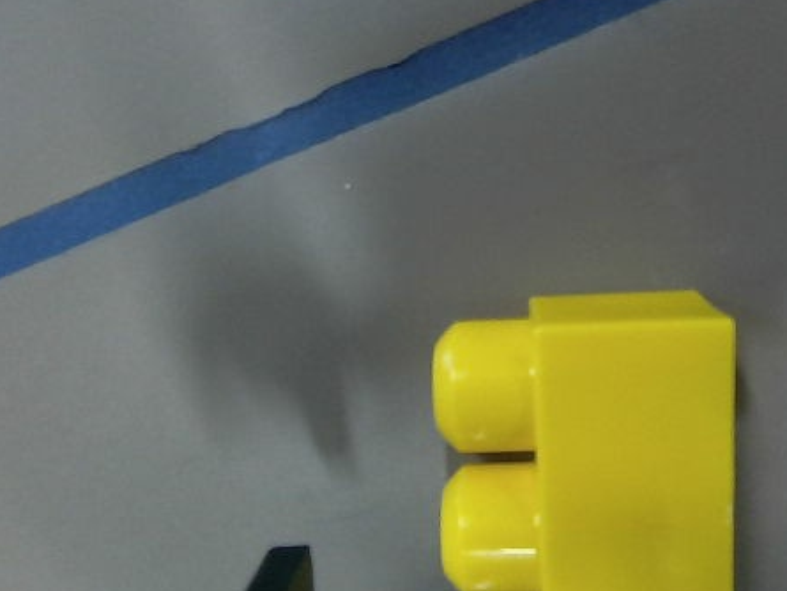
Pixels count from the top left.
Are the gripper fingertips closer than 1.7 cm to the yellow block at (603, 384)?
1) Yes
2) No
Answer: 2)
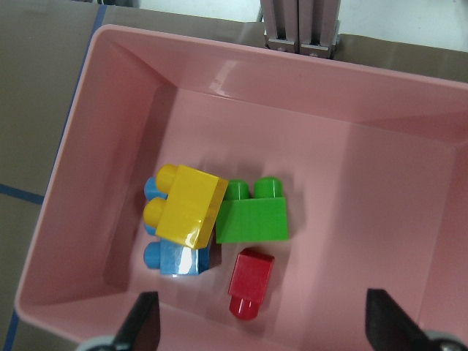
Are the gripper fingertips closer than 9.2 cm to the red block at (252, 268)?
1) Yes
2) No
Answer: 2)
